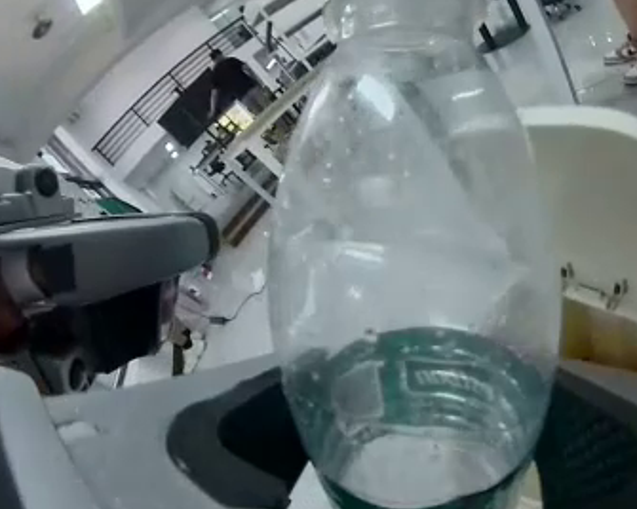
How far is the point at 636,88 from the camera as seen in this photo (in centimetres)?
49.8

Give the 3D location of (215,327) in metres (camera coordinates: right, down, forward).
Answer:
(-0.794, 0.554, 2.324)

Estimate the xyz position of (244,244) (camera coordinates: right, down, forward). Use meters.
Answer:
(-0.759, -0.099, 3.122)

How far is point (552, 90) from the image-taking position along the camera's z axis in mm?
867

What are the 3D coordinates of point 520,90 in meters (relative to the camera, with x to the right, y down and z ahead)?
(0.956, -0.837, 1.067)

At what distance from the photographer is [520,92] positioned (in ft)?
3.465

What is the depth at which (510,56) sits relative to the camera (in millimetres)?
1362

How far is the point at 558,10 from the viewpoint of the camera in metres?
1.114

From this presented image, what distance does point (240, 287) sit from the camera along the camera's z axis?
94.62 inches

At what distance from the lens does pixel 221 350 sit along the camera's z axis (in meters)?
1.973

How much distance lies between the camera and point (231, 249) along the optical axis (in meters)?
3.381

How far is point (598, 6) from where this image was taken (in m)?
0.855
